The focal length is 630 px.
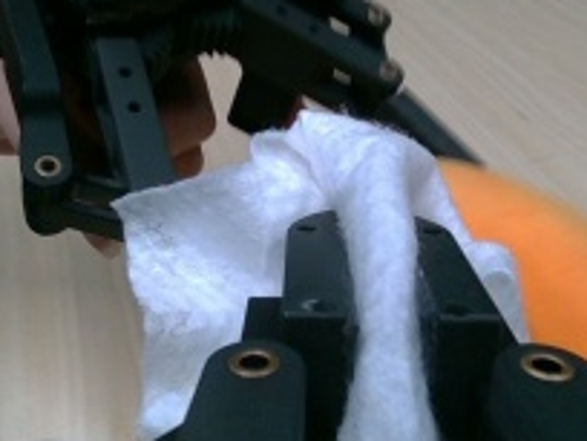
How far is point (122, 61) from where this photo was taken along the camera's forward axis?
0.490ft

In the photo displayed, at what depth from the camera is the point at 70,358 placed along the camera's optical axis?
0.26 metres

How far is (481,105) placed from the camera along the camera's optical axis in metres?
0.41

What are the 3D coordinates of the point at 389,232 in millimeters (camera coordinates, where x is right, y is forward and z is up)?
(14, 89, -2)

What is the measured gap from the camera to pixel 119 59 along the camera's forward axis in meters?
0.15

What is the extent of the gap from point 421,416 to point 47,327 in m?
0.23

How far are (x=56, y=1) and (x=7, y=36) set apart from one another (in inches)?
0.70

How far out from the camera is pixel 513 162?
36.3 centimetres

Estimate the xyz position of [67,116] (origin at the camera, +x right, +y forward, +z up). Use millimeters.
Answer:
(-51, 142, 23)

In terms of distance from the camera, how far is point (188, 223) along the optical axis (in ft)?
0.31

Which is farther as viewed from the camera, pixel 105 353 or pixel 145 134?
pixel 105 353

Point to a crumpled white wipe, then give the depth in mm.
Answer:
(197,246), 95 mm

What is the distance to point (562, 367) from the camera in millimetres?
67

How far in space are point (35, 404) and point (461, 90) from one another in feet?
1.07

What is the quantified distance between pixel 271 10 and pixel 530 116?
0.911 feet

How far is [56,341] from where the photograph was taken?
262 millimetres

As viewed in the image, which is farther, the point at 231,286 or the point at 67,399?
the point at 67,399

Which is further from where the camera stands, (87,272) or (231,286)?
(87,272)
